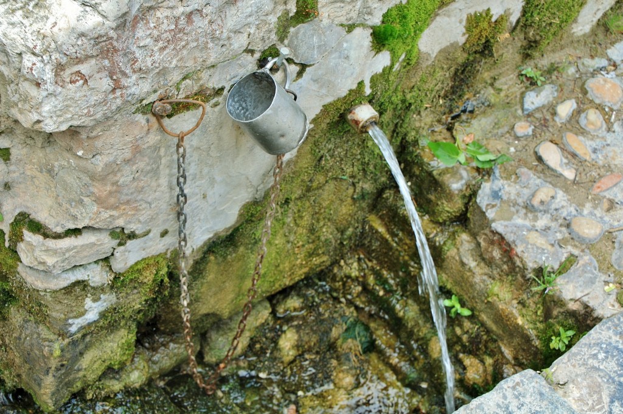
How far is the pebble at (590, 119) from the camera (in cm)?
304.5
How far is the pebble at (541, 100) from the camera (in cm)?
314.8
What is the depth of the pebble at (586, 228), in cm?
272.1
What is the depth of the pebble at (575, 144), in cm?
296.3
